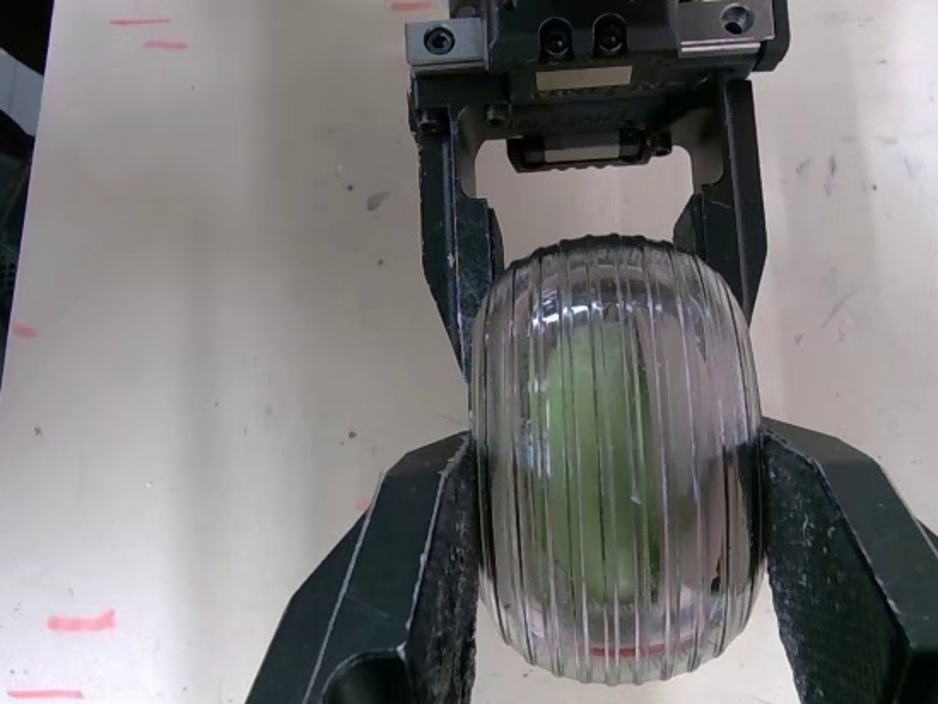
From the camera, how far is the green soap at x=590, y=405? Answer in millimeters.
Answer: roughly 86mm
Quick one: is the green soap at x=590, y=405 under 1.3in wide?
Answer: yes
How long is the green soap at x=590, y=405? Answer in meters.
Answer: roughly 0.037m
